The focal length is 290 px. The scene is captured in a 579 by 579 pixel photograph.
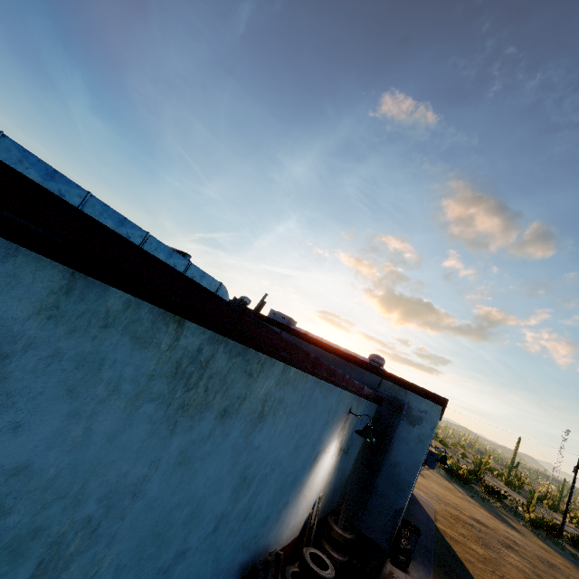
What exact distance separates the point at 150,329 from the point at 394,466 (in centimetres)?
885

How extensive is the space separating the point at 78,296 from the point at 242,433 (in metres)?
2.38

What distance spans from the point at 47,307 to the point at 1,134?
3214 mm

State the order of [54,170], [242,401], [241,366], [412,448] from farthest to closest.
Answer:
[412,448]
[54,170]
[242,401]
[241,366]

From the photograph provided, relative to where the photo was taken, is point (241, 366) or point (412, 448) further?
point (412, 448)

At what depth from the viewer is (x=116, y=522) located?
2156 mm

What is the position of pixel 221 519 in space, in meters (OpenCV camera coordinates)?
(-0.80, 2.69, 3.38)

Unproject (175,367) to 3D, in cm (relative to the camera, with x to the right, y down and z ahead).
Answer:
(-86, 59, 217)

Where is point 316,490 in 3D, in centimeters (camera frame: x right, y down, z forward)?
(58, 436, 627)

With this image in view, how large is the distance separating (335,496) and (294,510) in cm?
313

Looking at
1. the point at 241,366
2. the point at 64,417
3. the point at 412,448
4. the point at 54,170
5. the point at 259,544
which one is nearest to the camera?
the point at 64,417

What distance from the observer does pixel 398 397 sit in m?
8.91

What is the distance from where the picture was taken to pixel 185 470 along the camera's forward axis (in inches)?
103

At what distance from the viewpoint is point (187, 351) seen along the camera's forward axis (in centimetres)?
222

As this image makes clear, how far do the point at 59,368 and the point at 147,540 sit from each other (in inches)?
77.4

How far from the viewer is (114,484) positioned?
80.4 inches

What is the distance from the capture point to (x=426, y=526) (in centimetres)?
1355

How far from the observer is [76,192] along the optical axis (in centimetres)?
389

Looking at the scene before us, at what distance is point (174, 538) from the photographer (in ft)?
9.11

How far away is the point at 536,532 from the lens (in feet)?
93.4

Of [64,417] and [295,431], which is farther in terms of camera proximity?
[295,431]

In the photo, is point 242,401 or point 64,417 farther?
point 242,401

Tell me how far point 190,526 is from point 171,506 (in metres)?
0.57
